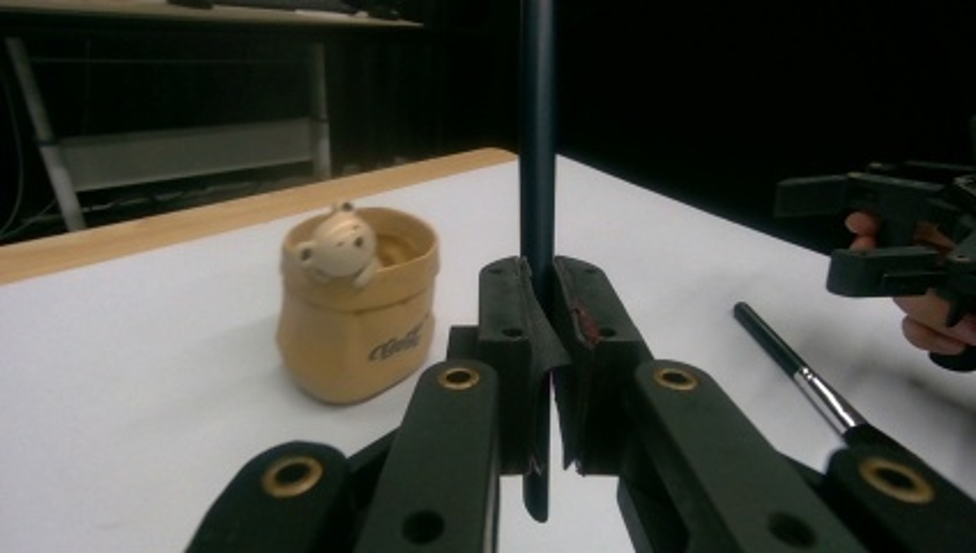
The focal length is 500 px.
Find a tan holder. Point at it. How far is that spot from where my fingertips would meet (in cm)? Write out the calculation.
Where the fingertips would meet: pixel (531, 310), depth ≈ 11.4 cm
Tan holder: pixel (353, 330), depth ≈ 23.3 cm
Ahead = object depth - fingertip depth = 23.3 - 11.4 = 11.9 cm
Right of the fingertips ≈ -7.3 cm
Down from the fingertips ≈ 1.7 cm
Straight-line distance = √(ahead² + right² + down²) = √(11.9² + (-7.3)² + 1.7²) = 14.1 cm
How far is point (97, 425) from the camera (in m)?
0.230
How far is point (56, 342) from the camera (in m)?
0.272
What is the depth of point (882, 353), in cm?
35.2
